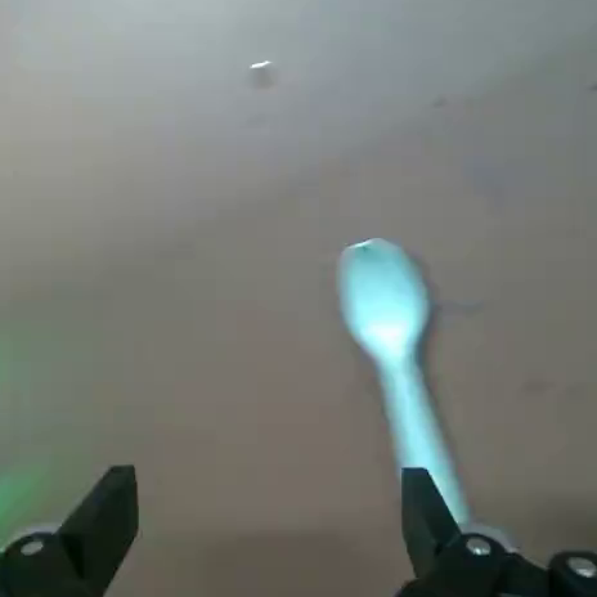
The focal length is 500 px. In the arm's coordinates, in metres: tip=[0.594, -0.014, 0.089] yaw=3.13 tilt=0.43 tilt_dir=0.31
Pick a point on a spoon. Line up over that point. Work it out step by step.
Spoon: pixel (382, 292)
Where the gripper would land: (356, 376)
Gap right in the picture ≈ 0.012 m
Gap up in the picture ≈ 0.041 m
Picture right, in the arm's axes = (cos(yaw), sin(yaw)) = (cos(3.13), sin(3.13)) = (-1.000, 0.012)
Picture up, in the arm's axes = (-sin(yaw), cos(yaw)) = (-0.012, -1.000)
Move = gap right × picture right + gap up × picture up = 0.012 × (-1.000, 0.012) + 0.041 × (-0.012, -1.000) = (-0.012, -0.041) m
Target = tip + move = (0.594, -0.014) + (-0.012, -0.041) = (0.582, -0.055) m
Distance to move = √((-0.012)² + (-0.041)²) = 0.043 m
Lined up before moving (within 0.02 m)? 0.043 ≥ 0.02, so no
